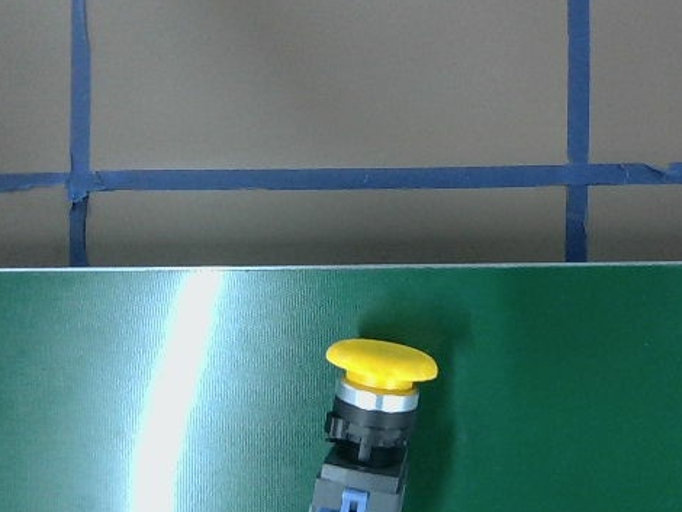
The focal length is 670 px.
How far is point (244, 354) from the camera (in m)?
0.261
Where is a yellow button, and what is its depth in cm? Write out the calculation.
Location: (376, 364)
Endpoints: (327, 357), (435, 374)
Apparent size = √((435 - 327)² + (374 - 357)²) = 109 px
Real size ≈ 3.9 cm
Distance from the camera = focal length × real size / apparent size = 670 × 3.9 / 109 = 24.0 cm
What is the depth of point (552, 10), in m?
0.312
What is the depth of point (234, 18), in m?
0.324
